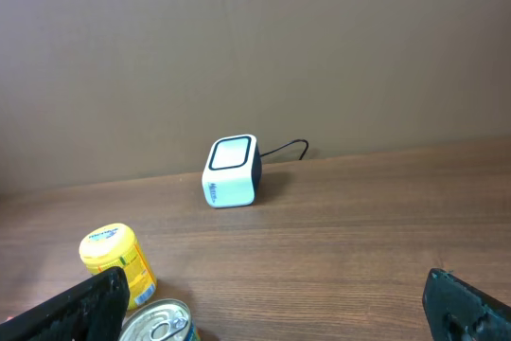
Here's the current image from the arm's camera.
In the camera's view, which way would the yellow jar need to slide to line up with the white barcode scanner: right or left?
Right
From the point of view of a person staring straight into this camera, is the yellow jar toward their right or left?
Right
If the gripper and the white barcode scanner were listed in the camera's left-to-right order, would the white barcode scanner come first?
Yes
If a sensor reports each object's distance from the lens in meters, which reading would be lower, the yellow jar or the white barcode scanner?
The yellow jar
